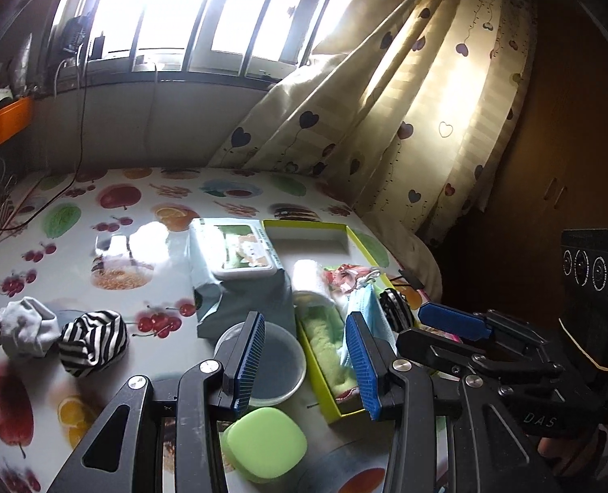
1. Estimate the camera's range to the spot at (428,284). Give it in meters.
Depth: 0.655 meters.
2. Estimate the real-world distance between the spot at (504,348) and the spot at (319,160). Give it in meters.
Roughly 0.601 meters in a straight line.
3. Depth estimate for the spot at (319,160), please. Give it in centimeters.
Its depth is about 63.6 centimeters.
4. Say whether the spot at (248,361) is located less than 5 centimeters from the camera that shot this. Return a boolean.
false
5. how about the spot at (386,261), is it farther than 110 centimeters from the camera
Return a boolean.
false
